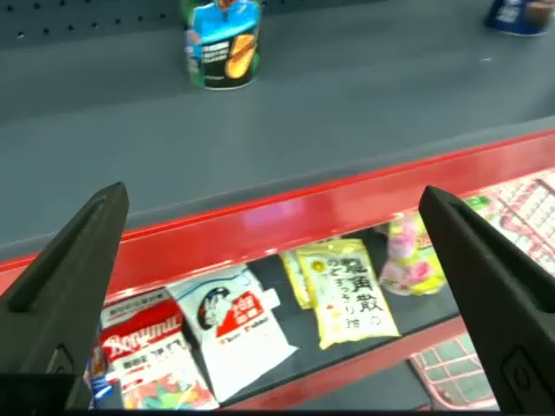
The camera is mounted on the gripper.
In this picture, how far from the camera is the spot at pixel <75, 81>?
~342 mm
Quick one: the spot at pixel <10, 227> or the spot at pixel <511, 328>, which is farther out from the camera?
The spot at pixel <10, 227>
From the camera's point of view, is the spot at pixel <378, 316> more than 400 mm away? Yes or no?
Yes
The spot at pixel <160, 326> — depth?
~554 mm
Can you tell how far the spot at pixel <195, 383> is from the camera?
~533 mm
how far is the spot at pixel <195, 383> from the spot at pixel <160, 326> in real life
~97 mm
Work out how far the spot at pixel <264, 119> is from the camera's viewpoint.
~302 mm
